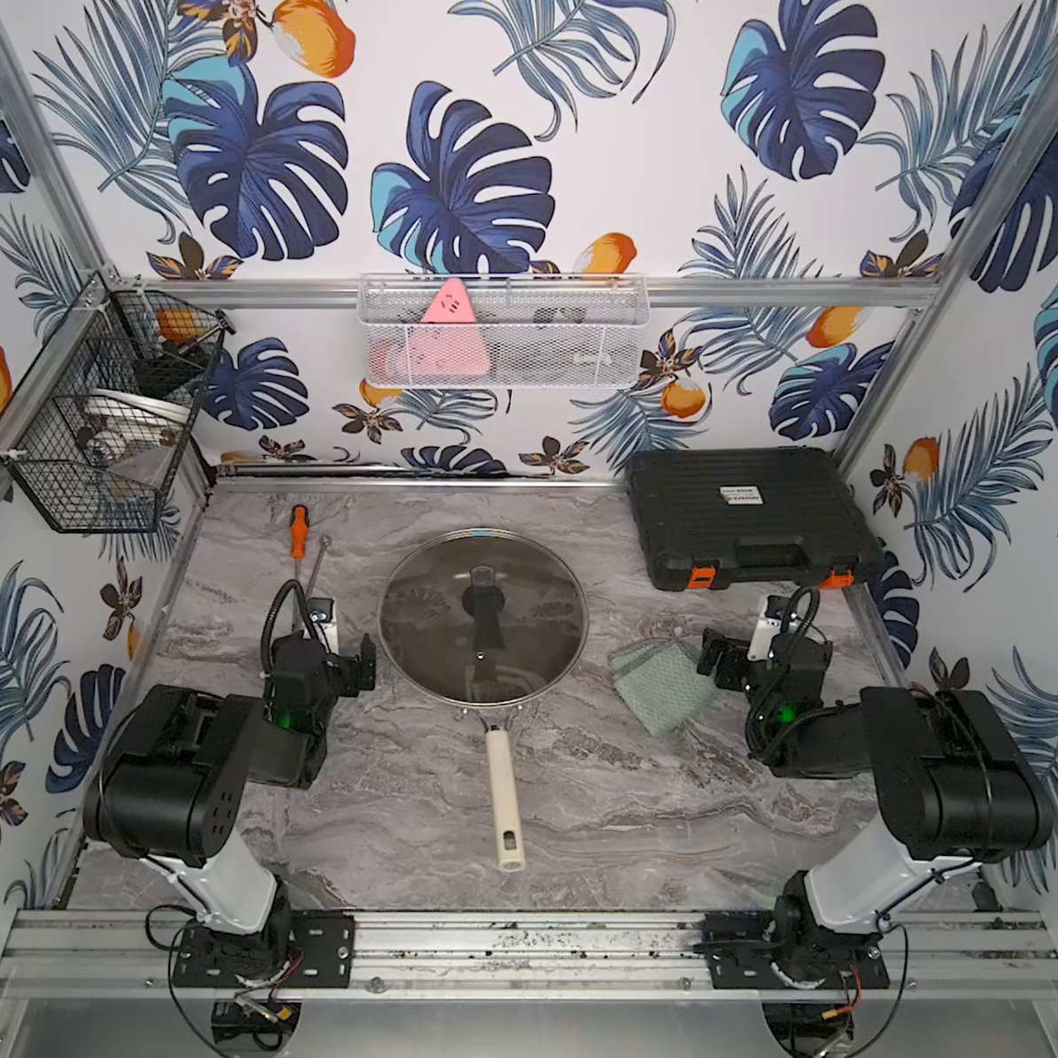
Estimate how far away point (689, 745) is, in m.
0.924
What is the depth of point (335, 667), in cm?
87.2
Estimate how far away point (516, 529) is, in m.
1.174
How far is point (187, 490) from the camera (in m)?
1.240
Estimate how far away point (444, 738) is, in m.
0.930
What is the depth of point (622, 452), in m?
1.229
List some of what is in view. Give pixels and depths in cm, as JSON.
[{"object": "black tool case", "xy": [766, 510], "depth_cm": 111.0}]
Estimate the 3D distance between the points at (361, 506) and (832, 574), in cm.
81.0
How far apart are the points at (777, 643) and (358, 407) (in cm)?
76.7
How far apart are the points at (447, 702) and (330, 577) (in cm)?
36.4
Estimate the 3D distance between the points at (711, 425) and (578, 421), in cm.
23.8
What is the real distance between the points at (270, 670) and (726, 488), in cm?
80.9
